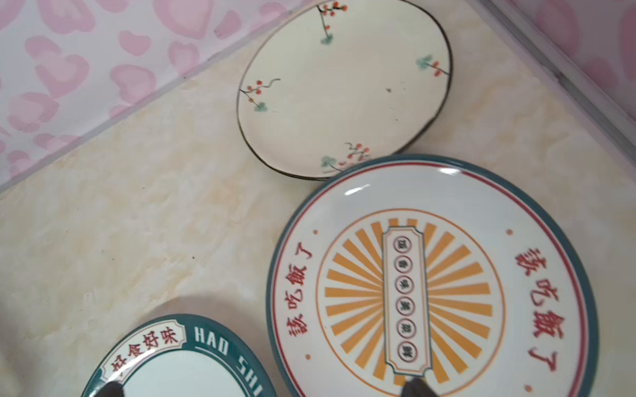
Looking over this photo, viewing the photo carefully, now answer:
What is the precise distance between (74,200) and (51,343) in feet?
0.53

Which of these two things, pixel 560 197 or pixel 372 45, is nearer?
pixel 560 197

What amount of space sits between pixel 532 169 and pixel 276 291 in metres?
0.21

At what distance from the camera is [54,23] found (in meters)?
0.35

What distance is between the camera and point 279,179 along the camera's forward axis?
0.34 m

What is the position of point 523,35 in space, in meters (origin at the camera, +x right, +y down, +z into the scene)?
(0.199, -0.152, 0.393)

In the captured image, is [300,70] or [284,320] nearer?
[284,320]

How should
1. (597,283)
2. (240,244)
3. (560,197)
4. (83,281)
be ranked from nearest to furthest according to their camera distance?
(597,283), (560,197), (240,244), (83,281)

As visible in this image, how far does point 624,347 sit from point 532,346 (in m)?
0.05

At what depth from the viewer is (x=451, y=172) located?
280 mm

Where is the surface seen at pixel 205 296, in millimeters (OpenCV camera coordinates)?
(-104, 85, 310)

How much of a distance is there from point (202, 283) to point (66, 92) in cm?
31.9

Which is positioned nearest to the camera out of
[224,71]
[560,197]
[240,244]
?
[560,197]

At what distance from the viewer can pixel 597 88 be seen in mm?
349

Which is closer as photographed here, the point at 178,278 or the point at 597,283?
the point at 597,283

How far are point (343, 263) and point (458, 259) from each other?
0.265 feet

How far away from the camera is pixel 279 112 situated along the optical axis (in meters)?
0.36

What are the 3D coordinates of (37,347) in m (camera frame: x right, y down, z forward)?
(-0.299, 0.149, 0.328)

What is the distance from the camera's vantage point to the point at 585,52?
350mm

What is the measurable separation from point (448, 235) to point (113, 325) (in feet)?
1.02

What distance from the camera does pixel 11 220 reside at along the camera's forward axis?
418mm

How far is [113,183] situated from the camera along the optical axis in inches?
15.54

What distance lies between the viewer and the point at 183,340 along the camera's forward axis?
0.28 metres
